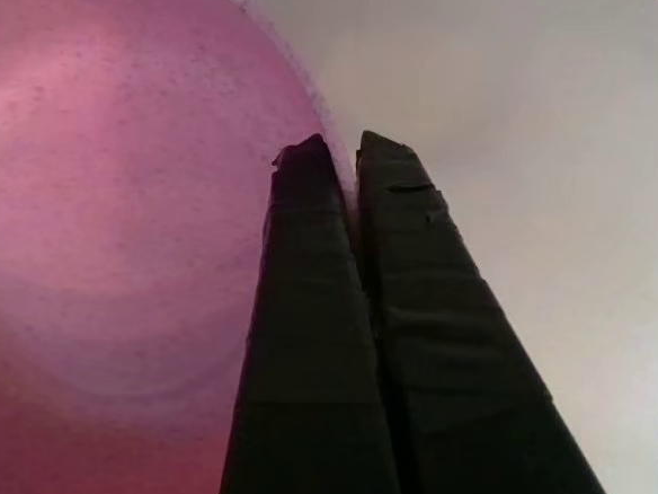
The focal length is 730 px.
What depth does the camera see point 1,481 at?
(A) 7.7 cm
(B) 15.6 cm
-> B
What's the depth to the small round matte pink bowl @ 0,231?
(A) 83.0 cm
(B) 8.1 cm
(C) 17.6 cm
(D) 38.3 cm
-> C
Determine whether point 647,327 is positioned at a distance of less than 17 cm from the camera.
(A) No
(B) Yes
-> A
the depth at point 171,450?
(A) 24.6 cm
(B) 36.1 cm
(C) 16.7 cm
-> C
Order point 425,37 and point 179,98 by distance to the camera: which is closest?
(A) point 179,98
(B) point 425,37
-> A
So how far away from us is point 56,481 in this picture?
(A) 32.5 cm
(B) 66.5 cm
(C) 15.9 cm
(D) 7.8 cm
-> C
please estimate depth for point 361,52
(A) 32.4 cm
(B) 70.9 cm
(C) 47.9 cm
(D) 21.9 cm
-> D
